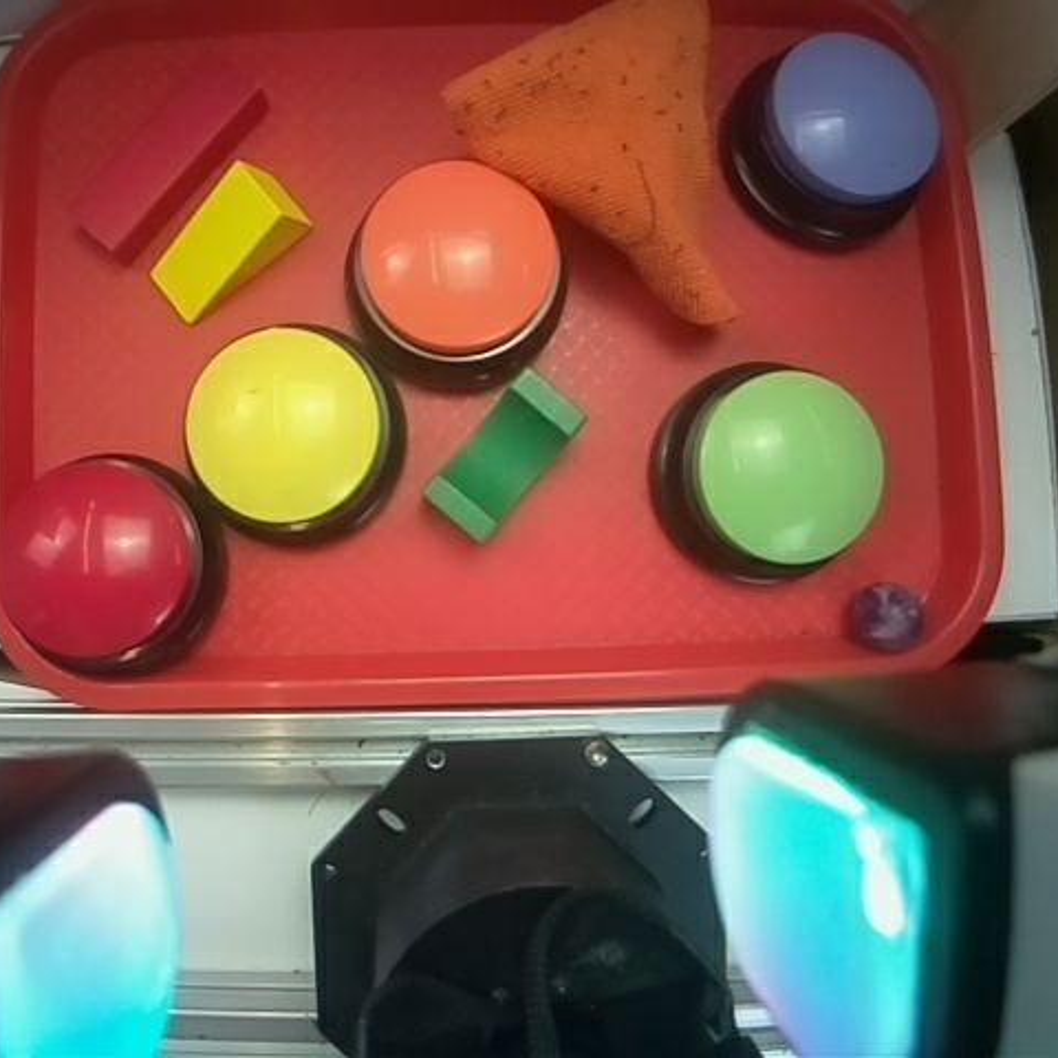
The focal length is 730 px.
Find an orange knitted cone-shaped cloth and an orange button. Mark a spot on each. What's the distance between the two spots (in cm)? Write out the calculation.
Orange knitted cone-shaped cloth: pixel (629, 135), depth ≈ 24.4 cm
Orange button: pixel (455, 258), depth ≈ 26.0 cm
Offset across the image ≈ 7.1 cm
Depth offset = 26.0 − 24.4 = 1.6 cm
Straight-line distance = √(offset across the image² + depth offset²) = √(7.1² + 1.6²) = 7.3 cm
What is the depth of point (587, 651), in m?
0.292
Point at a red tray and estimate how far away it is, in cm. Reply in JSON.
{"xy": [42, 287], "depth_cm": 29.4}
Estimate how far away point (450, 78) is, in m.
0.302
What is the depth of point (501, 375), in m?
0.288
